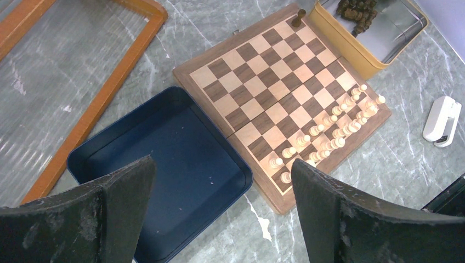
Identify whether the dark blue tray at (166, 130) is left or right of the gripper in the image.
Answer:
left
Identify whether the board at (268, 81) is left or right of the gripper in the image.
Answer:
right
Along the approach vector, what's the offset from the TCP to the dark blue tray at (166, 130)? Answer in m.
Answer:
0.162 m
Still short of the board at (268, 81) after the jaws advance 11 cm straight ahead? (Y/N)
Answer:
Y
